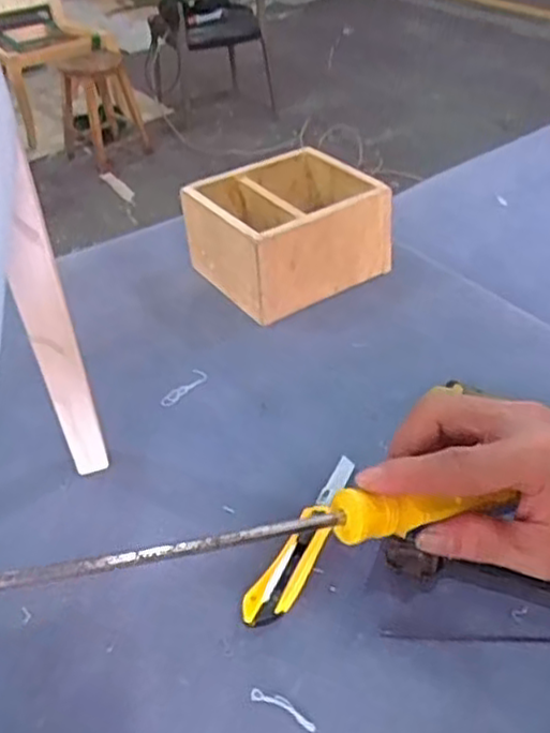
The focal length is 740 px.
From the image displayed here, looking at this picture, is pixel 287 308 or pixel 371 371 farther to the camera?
pixel 287 308

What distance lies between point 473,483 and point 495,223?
0.97 m

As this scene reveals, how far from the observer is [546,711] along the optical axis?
571 millimetres

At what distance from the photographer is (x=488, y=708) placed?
22.59 inches

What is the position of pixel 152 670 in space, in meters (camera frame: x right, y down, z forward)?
(-0.099, 0.245, 0.619)

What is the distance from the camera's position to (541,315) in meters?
0.96

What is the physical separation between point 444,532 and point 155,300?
27.94 inches

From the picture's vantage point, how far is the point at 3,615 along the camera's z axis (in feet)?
2.14

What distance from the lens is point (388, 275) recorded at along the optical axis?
102.8 cm

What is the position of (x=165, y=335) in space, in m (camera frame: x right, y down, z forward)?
(-0.138, -0.039, 0.943)

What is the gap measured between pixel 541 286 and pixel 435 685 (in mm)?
596

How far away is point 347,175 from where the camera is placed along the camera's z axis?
3.341 ft

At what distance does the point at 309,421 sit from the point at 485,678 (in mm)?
321

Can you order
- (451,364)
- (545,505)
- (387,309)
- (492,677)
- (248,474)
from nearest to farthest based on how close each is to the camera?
(545,505) < (492,677) < (248,474) < (451,364) < (387,309)

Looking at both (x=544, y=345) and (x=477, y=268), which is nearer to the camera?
(x=544, y=345)

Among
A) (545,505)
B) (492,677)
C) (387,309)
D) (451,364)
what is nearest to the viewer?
(545,505)

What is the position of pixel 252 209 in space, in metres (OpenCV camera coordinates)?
(-0.030, -0.213, 0.999)

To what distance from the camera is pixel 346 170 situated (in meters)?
1.01

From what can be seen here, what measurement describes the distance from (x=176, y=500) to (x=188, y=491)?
16mm

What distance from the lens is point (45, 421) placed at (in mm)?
825

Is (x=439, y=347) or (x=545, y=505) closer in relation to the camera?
(x=545, y=505)

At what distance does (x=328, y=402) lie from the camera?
85.1cm

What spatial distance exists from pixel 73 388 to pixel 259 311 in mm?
313
